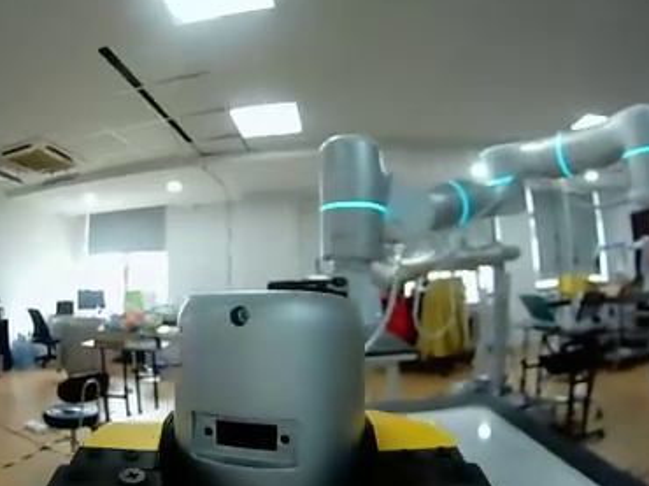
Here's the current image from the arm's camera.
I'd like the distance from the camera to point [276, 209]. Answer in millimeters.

roughly 5199 mm

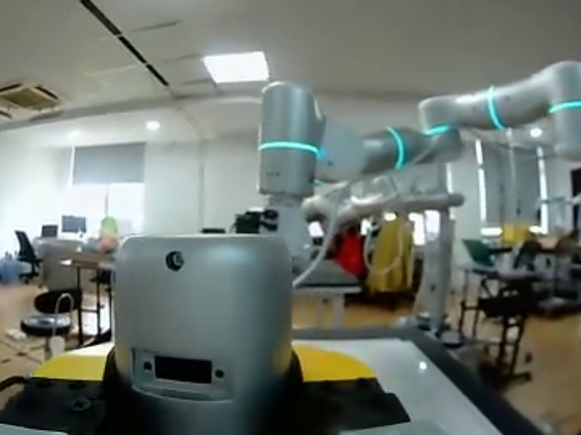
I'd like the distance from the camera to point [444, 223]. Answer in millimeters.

roughly 2189 mm

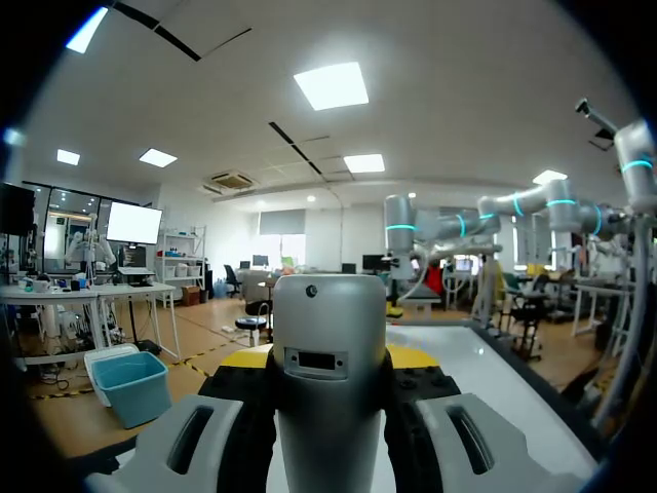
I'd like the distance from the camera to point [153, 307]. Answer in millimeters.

roughly 1618 mm

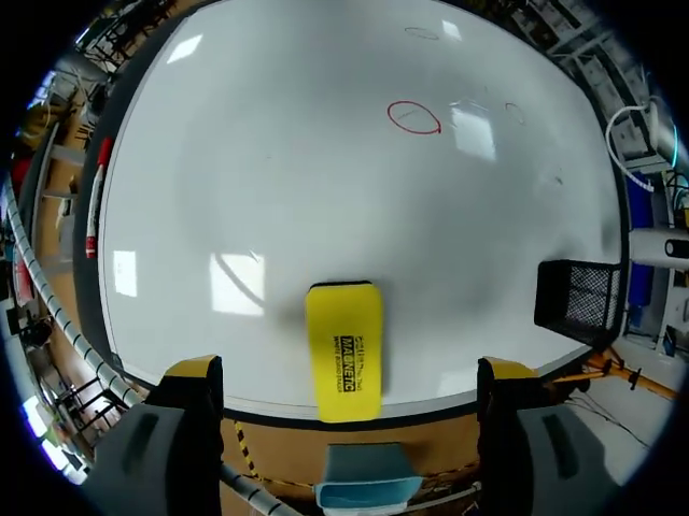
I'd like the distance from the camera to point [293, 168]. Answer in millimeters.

roughly 158 mm

